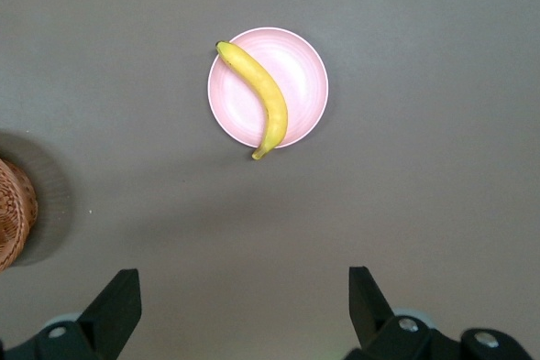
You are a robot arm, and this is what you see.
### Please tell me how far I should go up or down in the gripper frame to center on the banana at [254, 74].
122 mm up.

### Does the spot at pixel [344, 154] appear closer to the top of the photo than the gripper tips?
Yes.

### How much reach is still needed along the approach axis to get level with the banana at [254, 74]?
Roughly 400 mm.

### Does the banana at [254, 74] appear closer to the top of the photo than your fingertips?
Yes.

